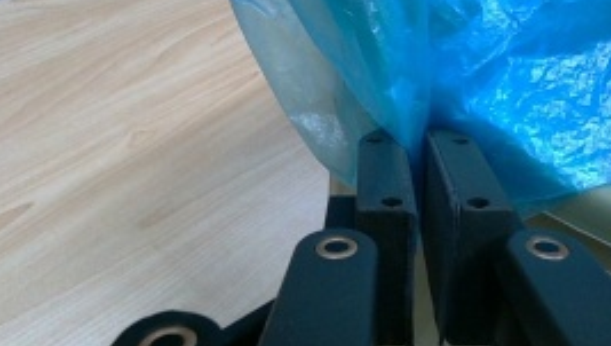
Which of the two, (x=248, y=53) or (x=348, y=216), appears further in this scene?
(x=248, y=53)

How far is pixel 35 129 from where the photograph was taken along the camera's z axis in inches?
13.29

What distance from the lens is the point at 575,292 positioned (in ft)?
0.20

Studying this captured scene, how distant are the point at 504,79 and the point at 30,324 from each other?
0.26 metres

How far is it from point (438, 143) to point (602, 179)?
3.5 centimetres

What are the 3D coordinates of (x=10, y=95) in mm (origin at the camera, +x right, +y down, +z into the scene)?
(-196, -53, 354)

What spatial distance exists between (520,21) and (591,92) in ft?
0.08

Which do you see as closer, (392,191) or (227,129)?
(392,191)

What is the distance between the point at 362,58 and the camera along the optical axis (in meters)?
0.10

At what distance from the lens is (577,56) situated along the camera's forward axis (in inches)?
4.22

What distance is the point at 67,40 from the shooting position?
0.39 meters

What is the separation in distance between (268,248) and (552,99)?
217mm

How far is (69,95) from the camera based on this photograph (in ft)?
1.18

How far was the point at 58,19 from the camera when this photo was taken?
0.41 meters

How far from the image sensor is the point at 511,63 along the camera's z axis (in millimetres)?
107

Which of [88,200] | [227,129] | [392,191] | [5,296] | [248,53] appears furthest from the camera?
[248,53]

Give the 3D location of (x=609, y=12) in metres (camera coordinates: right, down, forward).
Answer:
(0.076, -0.040, 0.113)

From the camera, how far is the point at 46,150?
0.33m

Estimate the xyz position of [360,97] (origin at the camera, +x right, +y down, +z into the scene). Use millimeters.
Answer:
(12, -17, 109)

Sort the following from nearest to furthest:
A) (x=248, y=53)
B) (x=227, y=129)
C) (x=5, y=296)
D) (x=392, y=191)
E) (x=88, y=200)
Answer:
(x=392, y=191) → (x=5, y=296) → (x=88, y=200) → (x=227, y=129) → (x=248, y=53)

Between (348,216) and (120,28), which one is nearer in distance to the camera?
(348,216)

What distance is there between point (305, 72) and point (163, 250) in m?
0.19
